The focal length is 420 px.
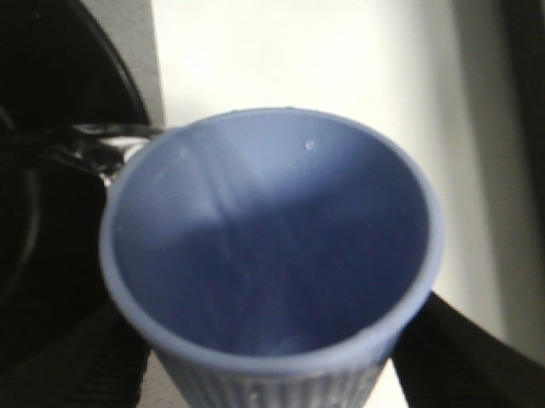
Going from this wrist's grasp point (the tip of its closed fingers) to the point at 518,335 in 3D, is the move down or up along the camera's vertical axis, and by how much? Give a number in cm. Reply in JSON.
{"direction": "down", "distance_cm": 7.0}

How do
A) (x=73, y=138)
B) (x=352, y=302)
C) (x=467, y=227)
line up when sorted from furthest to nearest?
(x=467, y=227)
(x=73, y=138)
(x=352, y=302)

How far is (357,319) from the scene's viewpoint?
0.482ft

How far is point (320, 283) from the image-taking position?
6.51 inches

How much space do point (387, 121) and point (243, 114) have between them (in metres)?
0.216

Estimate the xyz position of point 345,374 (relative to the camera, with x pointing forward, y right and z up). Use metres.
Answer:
(0.078, 0.013, -0.033)

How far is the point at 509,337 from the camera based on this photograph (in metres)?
0.308

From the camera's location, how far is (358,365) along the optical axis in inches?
3.06

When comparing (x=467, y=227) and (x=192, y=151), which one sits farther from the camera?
(x=467, y=227)

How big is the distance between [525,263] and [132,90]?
0.283 metres

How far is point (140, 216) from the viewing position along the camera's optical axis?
115 mm

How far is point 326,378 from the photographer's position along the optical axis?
76 millimetres

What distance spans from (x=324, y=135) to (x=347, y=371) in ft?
0.283

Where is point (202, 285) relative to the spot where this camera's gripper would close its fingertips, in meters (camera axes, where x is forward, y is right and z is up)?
(0.031, -0.027, 0.000)

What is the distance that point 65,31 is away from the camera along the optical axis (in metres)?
0.188

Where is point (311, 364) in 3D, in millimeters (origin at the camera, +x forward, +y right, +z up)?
(72, 6, -29)

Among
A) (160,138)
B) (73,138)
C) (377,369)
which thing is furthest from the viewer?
(73,138)

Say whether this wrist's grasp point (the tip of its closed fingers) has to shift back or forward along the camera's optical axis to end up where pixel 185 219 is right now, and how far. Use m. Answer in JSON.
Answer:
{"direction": "forward", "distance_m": 0.021}

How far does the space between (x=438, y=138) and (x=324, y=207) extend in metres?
0.195

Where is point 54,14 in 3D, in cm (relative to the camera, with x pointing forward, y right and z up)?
(18.3, -9.6, 7.8)

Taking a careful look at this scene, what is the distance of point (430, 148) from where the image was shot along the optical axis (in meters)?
0.318

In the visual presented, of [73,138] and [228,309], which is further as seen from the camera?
[73,138]

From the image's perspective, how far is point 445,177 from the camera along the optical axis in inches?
12.43

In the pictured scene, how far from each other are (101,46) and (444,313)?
181mm

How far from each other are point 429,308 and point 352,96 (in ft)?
0.883

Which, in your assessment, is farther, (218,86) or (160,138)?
(218,86)

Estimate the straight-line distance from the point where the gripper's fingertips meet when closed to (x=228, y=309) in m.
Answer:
0.048
